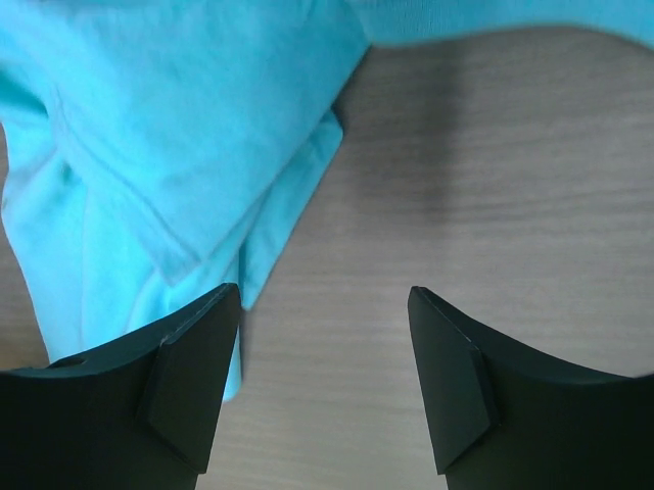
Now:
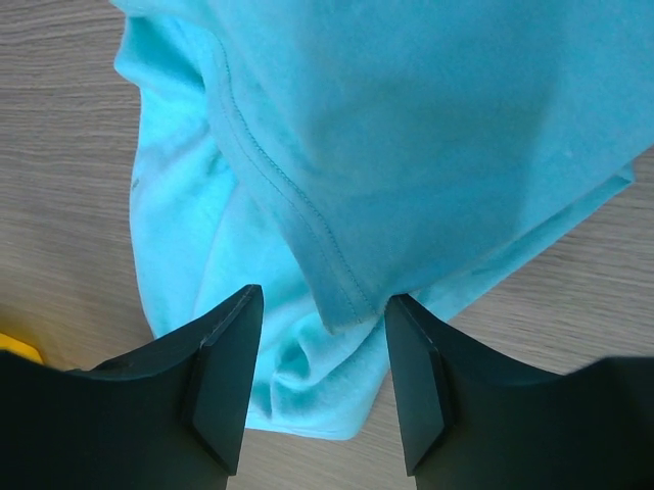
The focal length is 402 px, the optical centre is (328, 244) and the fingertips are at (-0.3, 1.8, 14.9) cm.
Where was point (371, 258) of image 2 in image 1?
[190, 224]
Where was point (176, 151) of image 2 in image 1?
[36, 168]
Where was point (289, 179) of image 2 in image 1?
[117, 173]
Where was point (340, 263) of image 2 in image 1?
[168, 234]
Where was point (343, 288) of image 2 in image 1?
[177, 253]
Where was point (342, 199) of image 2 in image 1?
[157, 182]
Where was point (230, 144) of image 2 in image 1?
[75, 156]
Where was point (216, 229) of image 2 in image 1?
[82, 230]
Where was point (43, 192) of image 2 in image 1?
out of view
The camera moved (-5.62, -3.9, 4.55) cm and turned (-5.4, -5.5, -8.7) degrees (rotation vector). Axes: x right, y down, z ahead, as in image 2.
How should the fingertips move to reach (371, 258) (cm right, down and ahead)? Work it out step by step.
Same point in image 1: (190, 224)
Lens distortion: small
With the camera's turn undone = (190, 224) rotated by (5.4, 5.5, 8.7) degrees = (238, 169)
Shift in x = 238 - 371 = -133 px
Pixels from centre = 238 - 328 = -90 px
Depth = (focal length * move right - pixels from centre * move ahead) / shift = (402 * (-5.62) - (-90) * 4.55) / (-133) = (-2259.24 - (-409.5)) / (-133) = -1849.74 / (-133) = 13.9 cm
Right of the camera = (x - centre x) * depth / focal length = (371 - 328) * 13.9 / 402 = 1.5 cm
Down from the camera = (y - centre y) * depth / focal length = (258 - 244) * 13.9 / 402 = 0.5 cm
From the fingertips = (right, down, depth) - fingertips = (1.5, 0.5, 13.9) - (-0.3, 1.8, 14.9) = (1.8, -1.3, -1.0) cm
Would the fingertips close on that exact spot? maybe
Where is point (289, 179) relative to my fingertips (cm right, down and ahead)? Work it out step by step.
Same point in image 1: (117, 173)
Lens distortion: small
With the camera's turn undone = (117, 173) rotated by (5.4, 5.5, 8.7) degrees = (175, 109)
Shift in x = 175 - 289 = -114 px
Pixels from centre = 175 - 328 = -153 px
Depth = (focal length * move right - pixels from centre * move ahead) / shift = (402 * (-5.62) - (-153) * 4.55) / (-114) = (-2259.24 - (-696.15)) / (-114) = -1563.09 / (-114) = 13.7 cm
Right of the camera = (x - centre x) * depth / focal length = (289 - 328) * 13.7 / 402 = -1.3 cm
Down from the camera = (y - centre y) * depth / focal length = (179 - 244) * 13.7 / 402 = -2.2 cm
From the fingertips = (right, down, depth) - fingertips = (-1.3, -2.2, 13.7) - (-0.3, 1.8, 14.9) = (-1.0, -4.0, -1.2) cm
Would the fingertips close on that exact spot? no
